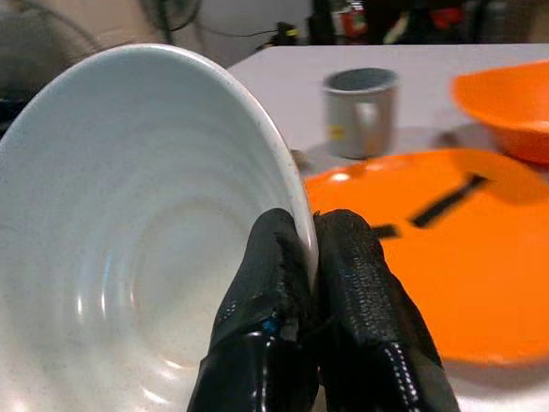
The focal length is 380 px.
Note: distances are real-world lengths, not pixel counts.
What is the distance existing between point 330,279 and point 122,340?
0.394ft

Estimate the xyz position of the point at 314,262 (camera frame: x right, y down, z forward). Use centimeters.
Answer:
(0.8, 1.1, 7.6)

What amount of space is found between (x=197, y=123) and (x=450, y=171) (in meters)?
0.290

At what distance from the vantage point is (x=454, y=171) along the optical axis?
1.142ft

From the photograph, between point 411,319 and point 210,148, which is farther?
point 210,148

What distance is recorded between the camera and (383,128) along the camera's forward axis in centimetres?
38.4

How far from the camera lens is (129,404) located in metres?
0.144

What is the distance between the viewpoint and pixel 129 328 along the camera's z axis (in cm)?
15.7

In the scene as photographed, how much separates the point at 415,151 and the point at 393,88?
0.244 feet

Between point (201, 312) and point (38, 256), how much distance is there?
72mm

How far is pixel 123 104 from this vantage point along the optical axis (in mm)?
134

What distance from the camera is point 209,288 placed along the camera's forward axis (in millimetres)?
145

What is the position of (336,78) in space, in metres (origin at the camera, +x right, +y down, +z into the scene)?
(0.068, -0.139, 0.412)

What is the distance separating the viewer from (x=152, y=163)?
0.491ft

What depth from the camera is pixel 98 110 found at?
0.136 meters

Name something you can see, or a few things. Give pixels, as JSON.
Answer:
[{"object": "orange plate", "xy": [446, 258]}]

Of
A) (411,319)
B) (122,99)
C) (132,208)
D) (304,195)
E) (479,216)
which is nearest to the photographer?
(411,319)

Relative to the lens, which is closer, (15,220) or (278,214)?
(278,214)
